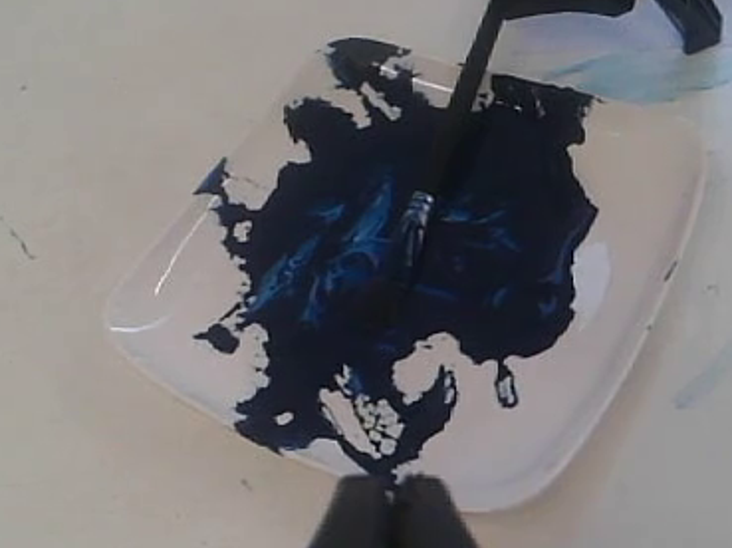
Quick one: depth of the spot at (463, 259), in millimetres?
466 mm.
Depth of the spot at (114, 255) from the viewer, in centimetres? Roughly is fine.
51 cm, roughly.
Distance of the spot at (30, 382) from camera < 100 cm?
yes
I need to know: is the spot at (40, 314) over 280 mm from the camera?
yes
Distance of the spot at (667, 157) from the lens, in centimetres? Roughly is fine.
47 cm, roughly.
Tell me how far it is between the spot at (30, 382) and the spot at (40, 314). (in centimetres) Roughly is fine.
4 cm or so.
